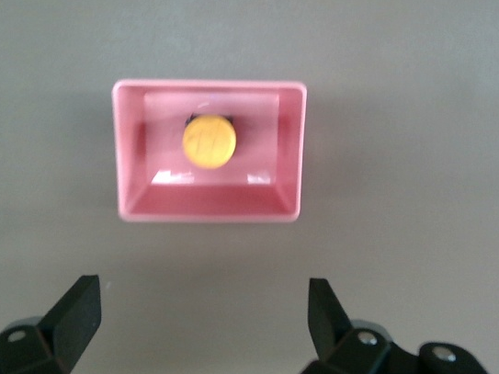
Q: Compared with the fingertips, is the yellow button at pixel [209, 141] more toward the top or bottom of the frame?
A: top
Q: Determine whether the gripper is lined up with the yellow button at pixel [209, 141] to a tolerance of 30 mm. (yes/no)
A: no
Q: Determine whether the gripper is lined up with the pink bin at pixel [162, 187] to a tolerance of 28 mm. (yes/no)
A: no
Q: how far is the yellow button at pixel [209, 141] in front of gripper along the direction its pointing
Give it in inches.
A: 4.0 in
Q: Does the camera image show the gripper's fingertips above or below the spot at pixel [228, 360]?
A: above
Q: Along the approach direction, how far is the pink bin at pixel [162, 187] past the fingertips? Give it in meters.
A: 0.188 m
